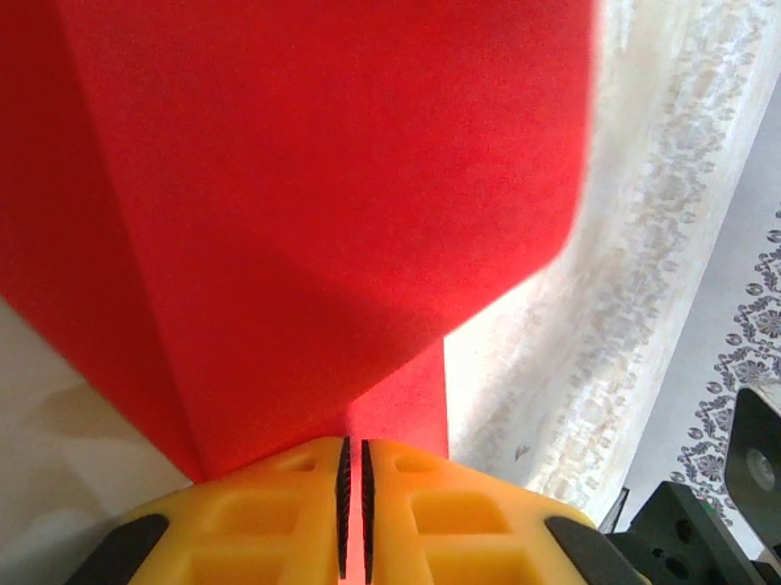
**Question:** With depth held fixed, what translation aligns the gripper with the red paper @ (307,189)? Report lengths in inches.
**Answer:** left 0.3 inches, up 2.0 inches

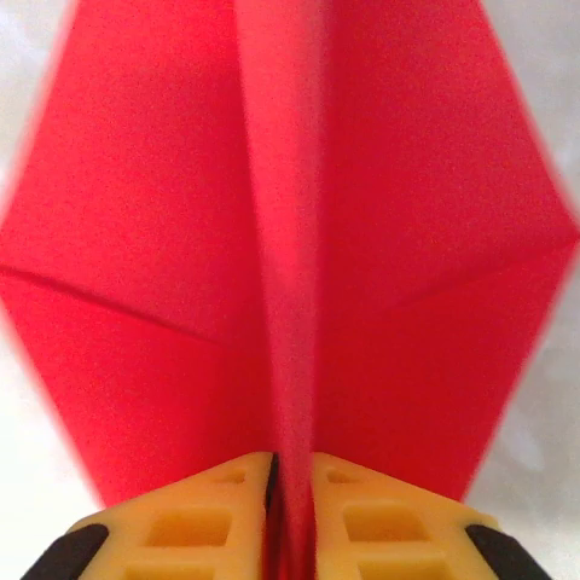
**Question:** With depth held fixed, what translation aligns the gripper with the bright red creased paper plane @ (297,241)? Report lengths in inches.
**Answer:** right 0.1 inches, up 1.7 inches

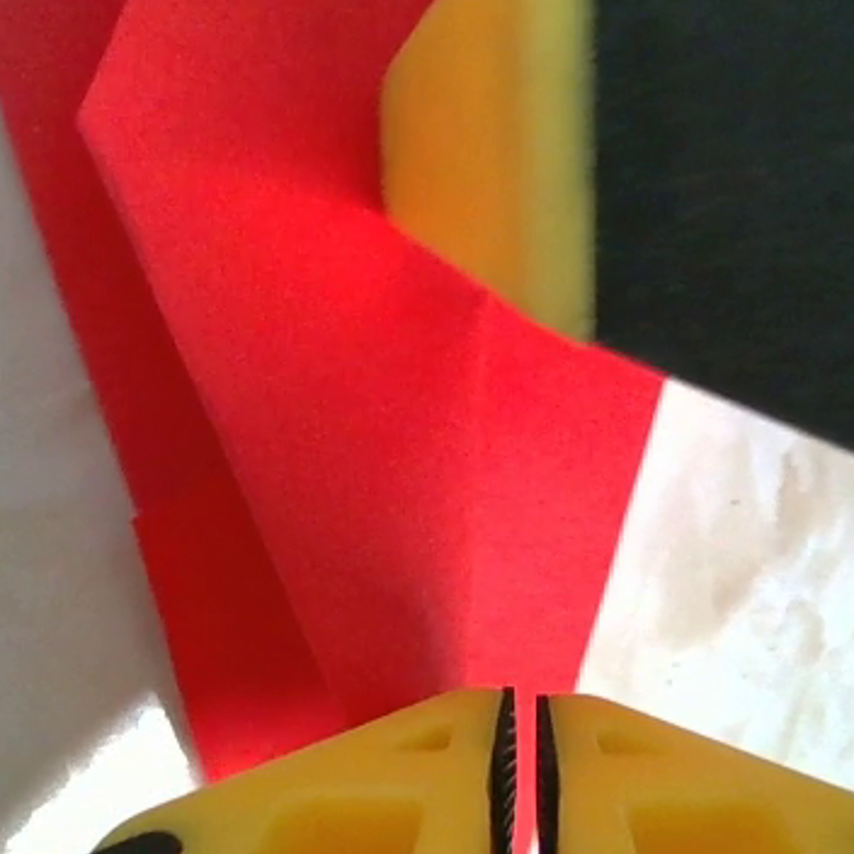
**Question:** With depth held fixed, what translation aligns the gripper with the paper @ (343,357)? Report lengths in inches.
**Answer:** left 0.9 inches, up 1.0 inches

